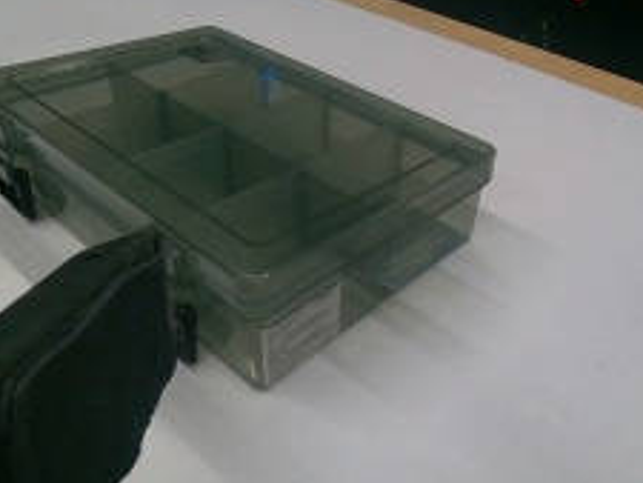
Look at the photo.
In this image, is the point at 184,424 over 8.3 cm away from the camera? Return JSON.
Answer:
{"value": true}
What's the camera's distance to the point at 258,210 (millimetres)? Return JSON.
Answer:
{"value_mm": 234}
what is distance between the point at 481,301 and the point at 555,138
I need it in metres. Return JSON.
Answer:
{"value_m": 0.16}
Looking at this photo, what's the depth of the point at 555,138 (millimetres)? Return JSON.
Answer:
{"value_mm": 362}
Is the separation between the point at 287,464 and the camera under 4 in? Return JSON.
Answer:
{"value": false}
